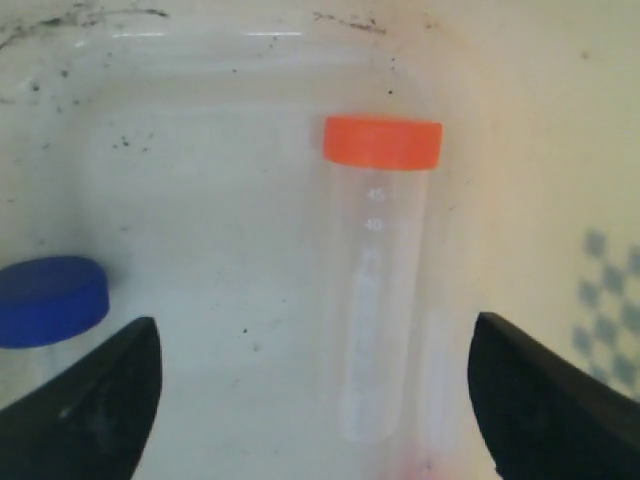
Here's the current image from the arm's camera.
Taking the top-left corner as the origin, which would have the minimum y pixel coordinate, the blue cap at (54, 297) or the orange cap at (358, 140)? the orange cap
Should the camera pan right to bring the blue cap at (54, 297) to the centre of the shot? no
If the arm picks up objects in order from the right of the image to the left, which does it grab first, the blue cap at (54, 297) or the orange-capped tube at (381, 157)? the orange-capped tube
